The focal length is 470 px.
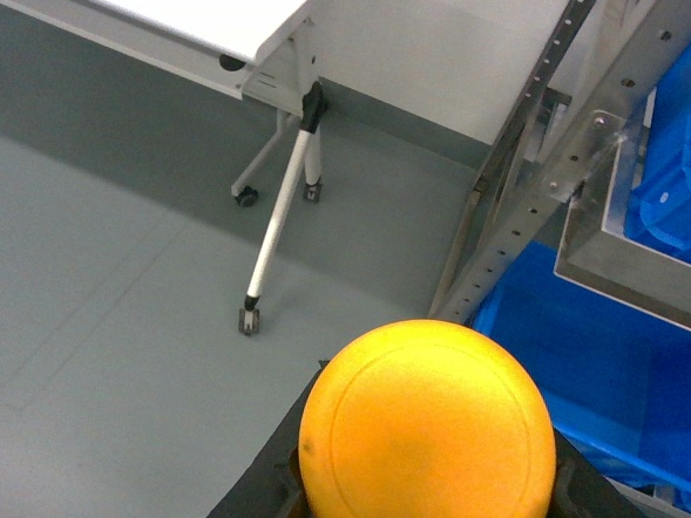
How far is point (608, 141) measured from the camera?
0.495 metres

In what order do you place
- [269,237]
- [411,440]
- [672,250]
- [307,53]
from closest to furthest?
[411,440] → [672,250] → [307,53] → [269,237]

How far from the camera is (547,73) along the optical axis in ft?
3.566

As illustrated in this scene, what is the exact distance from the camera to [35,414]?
97.6 centimetres

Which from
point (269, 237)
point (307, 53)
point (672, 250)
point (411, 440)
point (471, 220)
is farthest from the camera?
point (471, 220)

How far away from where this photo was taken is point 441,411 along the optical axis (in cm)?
6.4

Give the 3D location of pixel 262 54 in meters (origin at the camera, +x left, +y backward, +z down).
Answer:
(0.103, -0.596, -0.254)

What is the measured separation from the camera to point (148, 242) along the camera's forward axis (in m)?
1.238

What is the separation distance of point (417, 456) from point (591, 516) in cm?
2.4

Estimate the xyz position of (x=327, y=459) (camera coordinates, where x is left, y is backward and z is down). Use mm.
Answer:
(2, -65, 28)

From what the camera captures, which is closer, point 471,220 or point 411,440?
point 411,440

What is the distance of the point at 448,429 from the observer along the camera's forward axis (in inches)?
2.49

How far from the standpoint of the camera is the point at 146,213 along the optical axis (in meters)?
1.288

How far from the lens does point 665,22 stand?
0.402 m

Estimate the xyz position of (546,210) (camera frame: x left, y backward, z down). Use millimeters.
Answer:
(-258, -595, -62)

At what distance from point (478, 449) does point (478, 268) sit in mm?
703

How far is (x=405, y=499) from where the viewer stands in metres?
0.060

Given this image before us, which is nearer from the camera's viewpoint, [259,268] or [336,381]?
[336,381]

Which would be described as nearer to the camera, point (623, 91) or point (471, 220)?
point (623, 91)

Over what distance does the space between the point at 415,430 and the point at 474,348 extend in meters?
0.015

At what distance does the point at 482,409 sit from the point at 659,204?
0.446m

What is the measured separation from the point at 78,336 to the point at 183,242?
0.336 m

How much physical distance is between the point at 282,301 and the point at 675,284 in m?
0.894
